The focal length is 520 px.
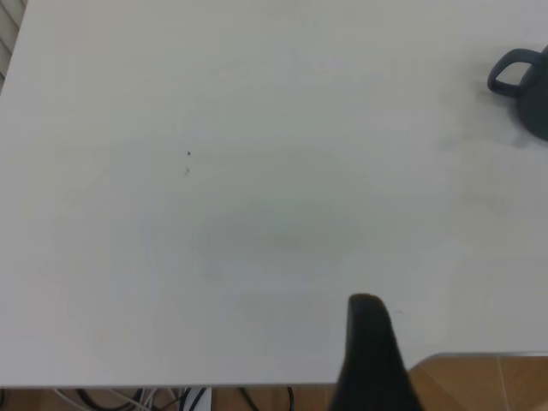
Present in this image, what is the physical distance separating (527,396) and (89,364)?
109.9 centimetres

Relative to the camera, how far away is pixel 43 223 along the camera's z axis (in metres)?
0.52

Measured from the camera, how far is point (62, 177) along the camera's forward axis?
0.54 metres

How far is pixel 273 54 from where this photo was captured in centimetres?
60.7

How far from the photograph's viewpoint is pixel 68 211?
526mm

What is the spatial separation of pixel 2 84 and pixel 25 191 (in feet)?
0.51

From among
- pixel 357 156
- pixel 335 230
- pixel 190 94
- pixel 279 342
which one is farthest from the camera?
pixel 190 94

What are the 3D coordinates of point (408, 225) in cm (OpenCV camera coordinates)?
(12.5, 1.4, 51.1)

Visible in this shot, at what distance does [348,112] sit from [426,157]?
0.10 metres

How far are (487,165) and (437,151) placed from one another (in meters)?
0.05

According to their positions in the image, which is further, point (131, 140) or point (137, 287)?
point (131, 140)

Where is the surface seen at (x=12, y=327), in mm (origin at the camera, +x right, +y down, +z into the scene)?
(-241, 105, 478)

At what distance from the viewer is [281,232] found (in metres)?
0.51

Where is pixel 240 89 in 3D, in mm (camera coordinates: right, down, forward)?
(-44, -137, 586)

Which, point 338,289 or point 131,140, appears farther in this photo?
point 131,140

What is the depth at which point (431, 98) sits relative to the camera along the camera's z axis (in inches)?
22.64

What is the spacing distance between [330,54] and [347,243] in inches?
9.24

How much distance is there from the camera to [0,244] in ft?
1.68

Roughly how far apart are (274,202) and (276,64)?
175mm

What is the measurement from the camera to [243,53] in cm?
60.8

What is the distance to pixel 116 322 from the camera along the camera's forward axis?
18.80 inches

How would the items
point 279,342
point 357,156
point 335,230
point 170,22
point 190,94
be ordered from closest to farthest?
point 279,342 < point 335,230 < point 357,156 < point 190,94 < point 170,22
